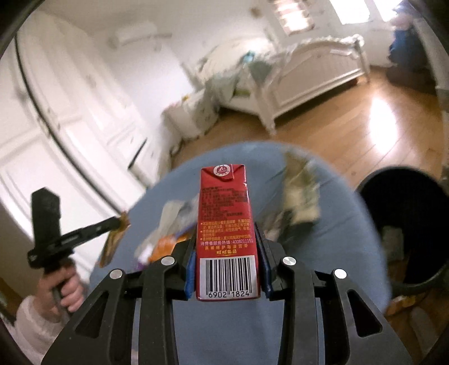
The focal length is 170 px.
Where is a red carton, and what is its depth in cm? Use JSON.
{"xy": [224, 224], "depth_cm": 9.6}
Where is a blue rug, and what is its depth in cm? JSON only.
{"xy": [322, 252], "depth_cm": 15.2}
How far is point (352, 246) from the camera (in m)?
0.136
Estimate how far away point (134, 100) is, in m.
2.073
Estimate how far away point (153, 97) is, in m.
2.318
